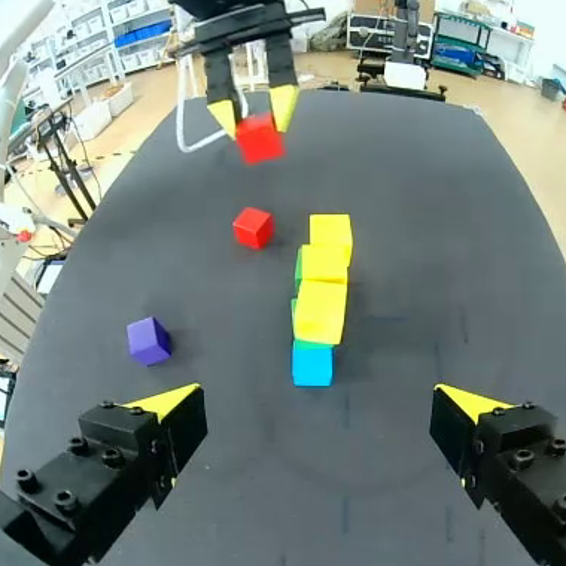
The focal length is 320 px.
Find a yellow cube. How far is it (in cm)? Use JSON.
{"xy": [322, 301], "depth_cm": 19.7}
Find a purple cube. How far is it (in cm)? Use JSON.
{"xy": [149, 343], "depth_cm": 23.3}
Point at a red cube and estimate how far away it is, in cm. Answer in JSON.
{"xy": [252, 224], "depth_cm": 31.6}
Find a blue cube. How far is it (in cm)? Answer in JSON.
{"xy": [312, 358], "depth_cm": 23.6}
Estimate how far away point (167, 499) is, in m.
0.184
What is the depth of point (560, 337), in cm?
27.8
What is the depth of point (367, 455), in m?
0.219
